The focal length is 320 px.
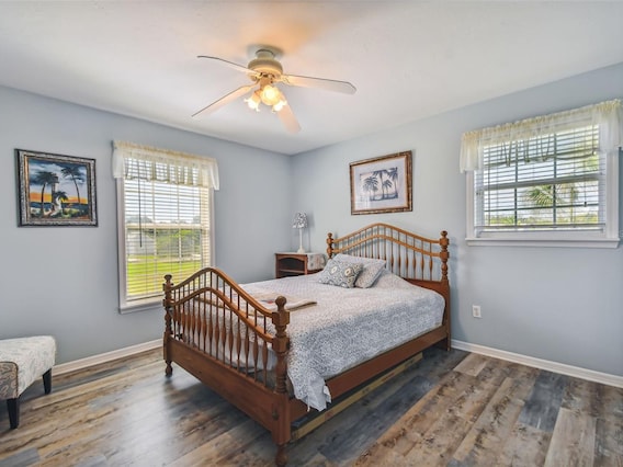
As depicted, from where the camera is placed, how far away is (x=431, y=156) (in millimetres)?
3492

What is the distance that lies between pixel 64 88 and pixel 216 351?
2.53 meters

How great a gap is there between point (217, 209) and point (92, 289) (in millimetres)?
1616

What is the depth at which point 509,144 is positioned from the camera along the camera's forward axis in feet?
9.73

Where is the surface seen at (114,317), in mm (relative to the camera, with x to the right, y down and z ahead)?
(-2006, 853, 3193)

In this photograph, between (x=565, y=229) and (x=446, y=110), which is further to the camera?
(x=446, y=110)

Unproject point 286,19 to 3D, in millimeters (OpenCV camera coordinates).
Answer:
(-144, -1239, 1829)

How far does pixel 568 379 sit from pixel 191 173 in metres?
4.17

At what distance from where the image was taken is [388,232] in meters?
3.86

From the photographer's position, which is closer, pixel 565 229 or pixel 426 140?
pixel 565 229

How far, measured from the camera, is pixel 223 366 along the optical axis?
84.6 inches

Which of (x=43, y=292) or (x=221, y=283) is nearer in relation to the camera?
(x=43, y=292)

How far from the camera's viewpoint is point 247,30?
192 centimetres

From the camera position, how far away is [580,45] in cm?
222

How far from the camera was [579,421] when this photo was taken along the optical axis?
2081 millimetres

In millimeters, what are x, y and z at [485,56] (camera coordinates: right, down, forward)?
(1252, -1279, 2306)

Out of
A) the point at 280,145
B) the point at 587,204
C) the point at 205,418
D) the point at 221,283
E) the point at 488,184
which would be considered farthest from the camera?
the point at 280,145

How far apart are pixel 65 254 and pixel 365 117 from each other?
327 cm

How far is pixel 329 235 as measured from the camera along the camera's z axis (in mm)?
4340

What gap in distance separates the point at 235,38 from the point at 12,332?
9.69 ft

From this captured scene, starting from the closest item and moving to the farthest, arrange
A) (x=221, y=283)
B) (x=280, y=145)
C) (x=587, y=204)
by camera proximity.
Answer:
(x=587, y=204) < (x=221, y=283) < (x=280, y=145)

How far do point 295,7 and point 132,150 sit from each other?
2.38 meters

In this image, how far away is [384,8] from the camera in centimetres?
179
